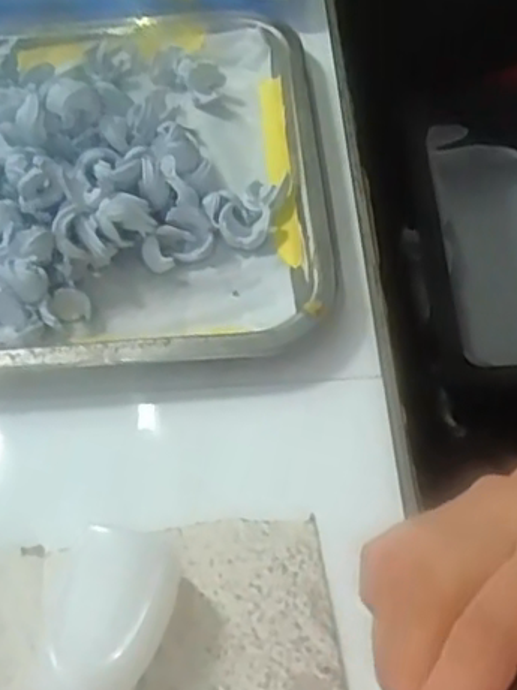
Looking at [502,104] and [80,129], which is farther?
[502,104]

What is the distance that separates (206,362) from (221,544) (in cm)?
8.4

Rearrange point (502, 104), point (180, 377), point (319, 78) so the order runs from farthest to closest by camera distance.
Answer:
point (502, 104) → point (319, 78) → point (180, 377)

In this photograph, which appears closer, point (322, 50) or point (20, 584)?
point (20, 584)

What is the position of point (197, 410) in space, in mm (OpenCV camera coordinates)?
(-29, 31, 388)

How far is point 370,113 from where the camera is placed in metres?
0.721

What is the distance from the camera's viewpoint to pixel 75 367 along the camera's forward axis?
14.83 inches

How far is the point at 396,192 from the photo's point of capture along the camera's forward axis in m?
0.746

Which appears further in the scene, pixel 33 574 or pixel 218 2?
pixel 218 2

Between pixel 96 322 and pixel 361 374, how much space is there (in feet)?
0.424

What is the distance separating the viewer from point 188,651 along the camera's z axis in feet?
1.022

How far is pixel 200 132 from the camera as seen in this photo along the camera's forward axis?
1.567 feet

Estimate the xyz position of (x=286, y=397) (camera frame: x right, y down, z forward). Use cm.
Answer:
(1.3, 2.4, 38.7)

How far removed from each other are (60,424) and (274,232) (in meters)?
0.146

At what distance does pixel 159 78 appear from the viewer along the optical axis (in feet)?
1.659

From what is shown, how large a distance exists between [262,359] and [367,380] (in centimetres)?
4.9

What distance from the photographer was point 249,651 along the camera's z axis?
12.23 inches

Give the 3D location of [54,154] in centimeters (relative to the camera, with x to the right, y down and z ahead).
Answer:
(-10.4, -9.7, 43.0)

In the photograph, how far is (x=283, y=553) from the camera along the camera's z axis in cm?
33.4

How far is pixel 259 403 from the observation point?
0.388 meters

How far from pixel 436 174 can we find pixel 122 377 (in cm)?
47.9

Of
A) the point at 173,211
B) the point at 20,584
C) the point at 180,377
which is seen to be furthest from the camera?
the point at 173,211

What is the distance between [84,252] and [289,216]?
105mm
